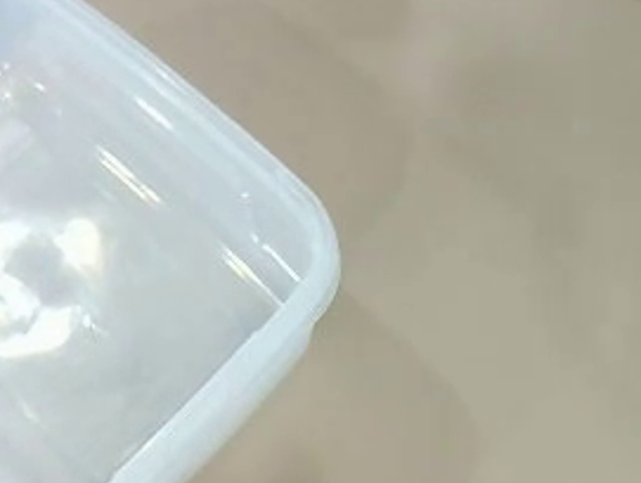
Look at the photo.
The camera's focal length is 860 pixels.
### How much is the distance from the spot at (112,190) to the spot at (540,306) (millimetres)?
Looks like 264 millimeters.

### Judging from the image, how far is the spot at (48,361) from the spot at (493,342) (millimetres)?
~251 millimeters

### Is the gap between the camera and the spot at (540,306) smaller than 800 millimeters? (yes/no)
yes

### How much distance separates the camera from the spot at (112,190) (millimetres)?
Maybe 514 millimeters.

